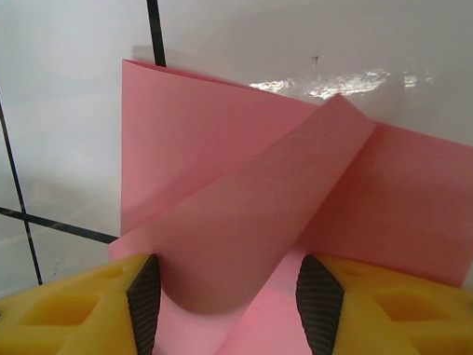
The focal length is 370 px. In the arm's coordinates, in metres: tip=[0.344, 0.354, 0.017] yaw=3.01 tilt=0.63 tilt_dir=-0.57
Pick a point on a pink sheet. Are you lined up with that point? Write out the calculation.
Pink sheet: pixel (242, 177)
Where the gripper would land if it went straight down: (245, 262)
Gap right in the image ≈ -0.001 m
Gap up in the image ≈ 0.023 m
Image right, in the arm's axes = (cos(yaw), sin(yaw)) = (cos(3.01), sin(3.01)) = (-0.991, 0.131)
Image up, in the arm's axes = (-sin(yaw), cos(yaw)) = (-0.131, -0.991)
Move = gap right × image right + gap up × image up = -0.001 × (-0.991, 0.131) + 0.023 × (-0.131, -0.991) = (-0.002, -0.023) m
Target = tip + move = (0.344, 0.354) + (-0.002, -0.023) = (0.342, 0.331) m
Length of the move = √((-0.002)² + (-0.023)²) = 0.023 m
Lined up (within 0.02 m)? 0.023 ≥ 0.02, so no
